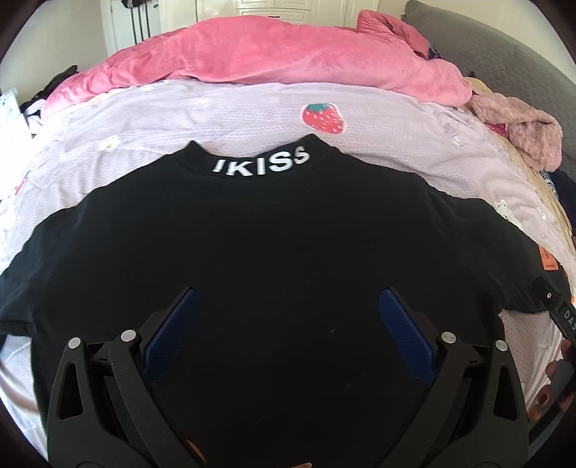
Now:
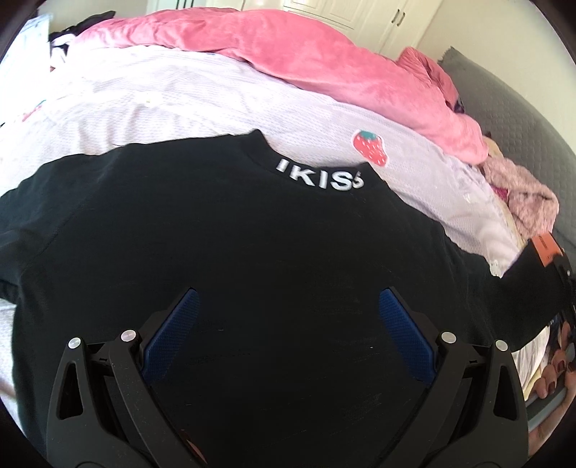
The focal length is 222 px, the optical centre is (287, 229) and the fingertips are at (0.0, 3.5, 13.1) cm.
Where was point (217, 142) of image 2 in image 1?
[158, 164]
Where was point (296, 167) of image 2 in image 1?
[233, 163]
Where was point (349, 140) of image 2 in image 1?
[298, 118]
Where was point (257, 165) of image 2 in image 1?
[197, 173]
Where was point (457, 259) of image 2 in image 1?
[444, 209]
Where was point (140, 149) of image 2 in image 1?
[102, 191]
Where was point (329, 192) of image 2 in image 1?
[270, 177]
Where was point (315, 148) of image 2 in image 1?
[260, 138]
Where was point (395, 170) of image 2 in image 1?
[356, 133]
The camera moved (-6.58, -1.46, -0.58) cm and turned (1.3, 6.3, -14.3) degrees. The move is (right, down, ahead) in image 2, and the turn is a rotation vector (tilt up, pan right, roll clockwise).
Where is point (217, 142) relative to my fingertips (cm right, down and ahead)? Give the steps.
Match in image 1: (158, 164)
Lens distortion: too large to triangulate
Estimated depth: about 17.9 cm
Right of the camera: about -6.2 cm
Down from the camera: about -7.7 cm
From the fingertips = (right, down, depth) - fingertips = (-6.2, -7.7, 17.9) - (0.0, 3.5, 13.1) = (-6.2, -11.2, 4.8) cm
Between the fingers? no
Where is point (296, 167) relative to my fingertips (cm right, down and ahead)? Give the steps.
Match in image 1: (233, 163)
Lens distortion: small
With the camera's turn undone = (233, 163) rotated by (-1.3, -6.3, 14.3) degrees = (225, 152)
Disparity in x = 225 - 296 = -71 px
Pixels from centre = 225 - 287 = -62 px
Depth = (focal length * move right - pixels from centre * move ahead) / disparity = (222 * (-6.58) - (-62) * (-0.58)) / (-71) = (-1460.76 - 35.96) / (-71) = -1496.72 / (-71) = 21.1 cm
Right of the camera: about 0.8 cm
Down from the camera: about -6.1 cm
From the fingertips = (right, down, depth) - fingertips = (0.8, -6.1, 21.1) - (0.0, 3.5, 13.1) = (0.8, -9.6, 8.0) cm
Between the fingers? no
